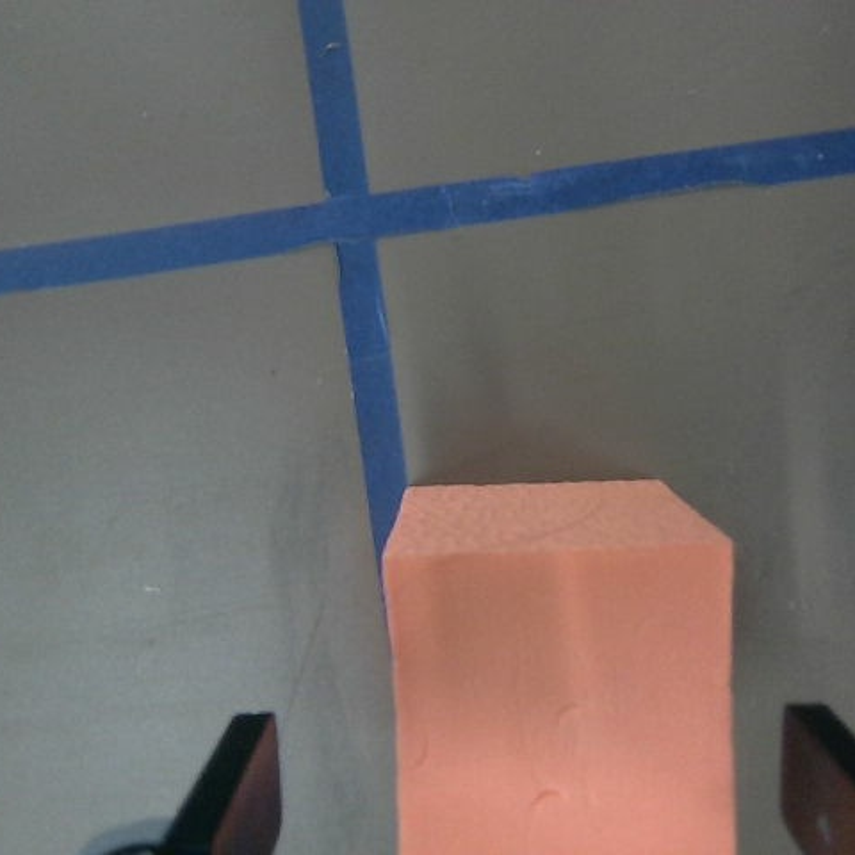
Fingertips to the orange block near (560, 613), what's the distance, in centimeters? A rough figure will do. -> 4 cm
